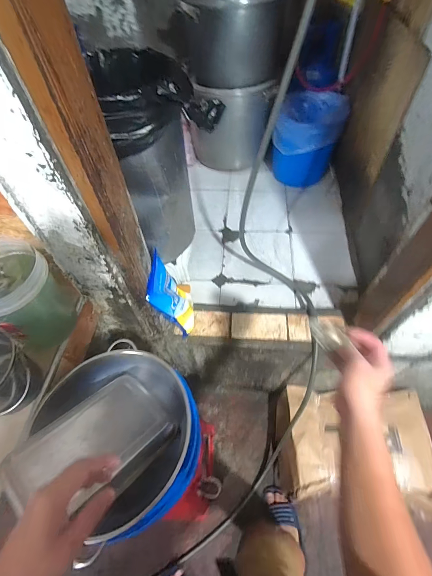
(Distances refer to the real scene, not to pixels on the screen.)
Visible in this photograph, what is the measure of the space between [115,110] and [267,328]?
0.793 m

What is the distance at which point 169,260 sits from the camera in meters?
1.110

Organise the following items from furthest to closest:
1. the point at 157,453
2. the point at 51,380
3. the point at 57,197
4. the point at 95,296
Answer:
the point at 95,296, the point at 51,380, the point at 157,453, the point at 57,197

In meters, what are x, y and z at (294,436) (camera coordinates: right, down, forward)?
(0.308, 0.586, 1.144)

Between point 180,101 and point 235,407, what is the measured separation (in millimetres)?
1276

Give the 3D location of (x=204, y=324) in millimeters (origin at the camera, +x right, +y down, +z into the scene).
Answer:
(-42, 136, 1077)

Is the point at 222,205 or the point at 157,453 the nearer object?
the point at 157,453

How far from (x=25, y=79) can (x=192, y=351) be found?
89.8 cm

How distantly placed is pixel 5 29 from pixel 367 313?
1015 mm

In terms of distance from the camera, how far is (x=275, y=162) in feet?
5.117

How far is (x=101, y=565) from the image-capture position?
1.123 m

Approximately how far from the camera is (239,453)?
1.328 m

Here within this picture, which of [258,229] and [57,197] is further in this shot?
[258,229]

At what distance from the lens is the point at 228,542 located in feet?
3.743

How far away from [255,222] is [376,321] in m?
0.792

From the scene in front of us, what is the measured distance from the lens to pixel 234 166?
5.533 feet

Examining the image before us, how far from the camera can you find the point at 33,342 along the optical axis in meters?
0.654

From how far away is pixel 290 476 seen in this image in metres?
1.129

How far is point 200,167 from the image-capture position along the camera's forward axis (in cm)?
178.1

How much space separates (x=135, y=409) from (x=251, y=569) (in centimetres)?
37.9

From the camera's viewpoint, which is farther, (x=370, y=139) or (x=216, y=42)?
(x=216, y=42)

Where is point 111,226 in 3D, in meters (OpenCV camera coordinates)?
(-0.223, -0.131, 0.619)

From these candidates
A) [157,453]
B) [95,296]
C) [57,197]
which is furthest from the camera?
[95,296]
